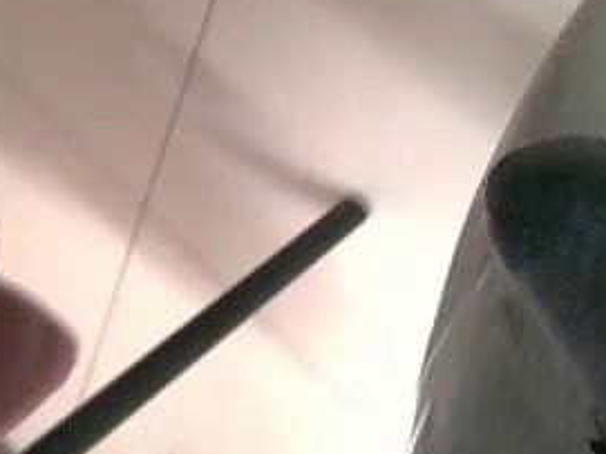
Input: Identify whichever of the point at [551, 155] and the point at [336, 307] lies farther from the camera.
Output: Probably the point at [336, 307].
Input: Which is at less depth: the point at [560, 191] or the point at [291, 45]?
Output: The point at [560, 191], I think.
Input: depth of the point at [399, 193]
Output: Somewhere near 805 mm.
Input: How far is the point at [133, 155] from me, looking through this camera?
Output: 1006 mm.
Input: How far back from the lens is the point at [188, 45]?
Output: The depth is 883 mm.
